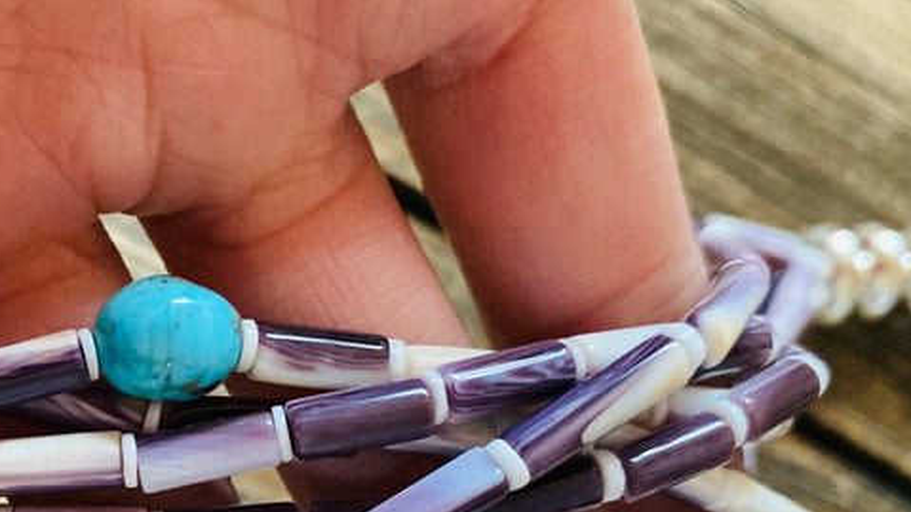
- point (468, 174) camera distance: 7.4 in
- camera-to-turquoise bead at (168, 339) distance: 6.3 in
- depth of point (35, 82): 7.0 in
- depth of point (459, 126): 7.3 in
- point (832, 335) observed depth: 8.8 in
